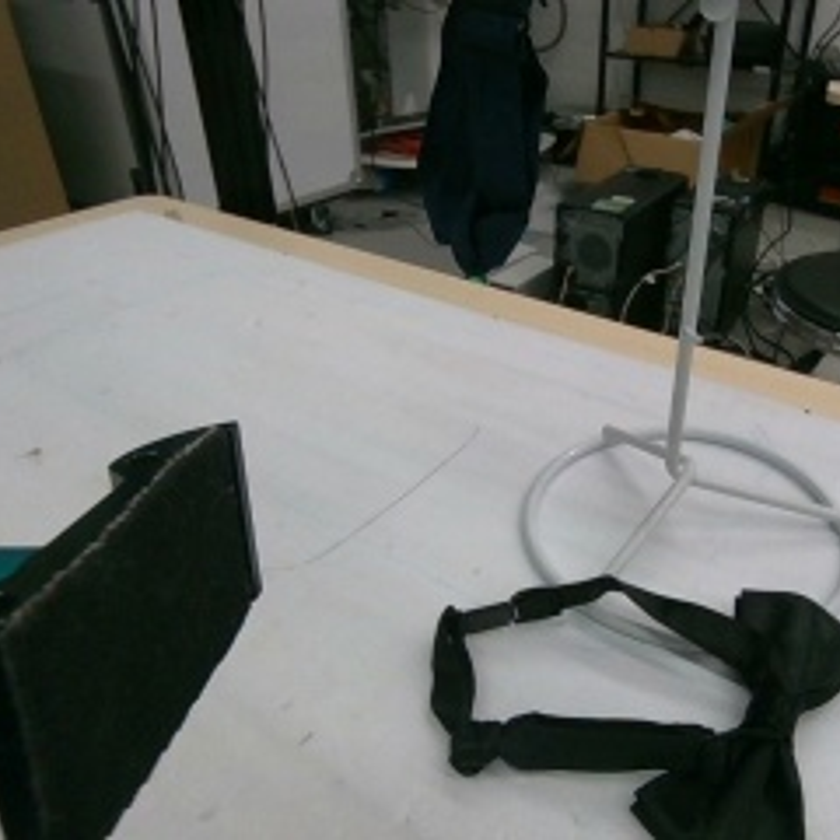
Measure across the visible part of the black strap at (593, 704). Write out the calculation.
Actual size ≈ 10.9 cm
Edges: (434, 692), (794, 721)
Size in the image = sqrt((794 - 434)^2 + (721 - 692)^2) = 361 px
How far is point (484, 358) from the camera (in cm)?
44.3
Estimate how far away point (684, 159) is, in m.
2.444
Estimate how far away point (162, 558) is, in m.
0.071
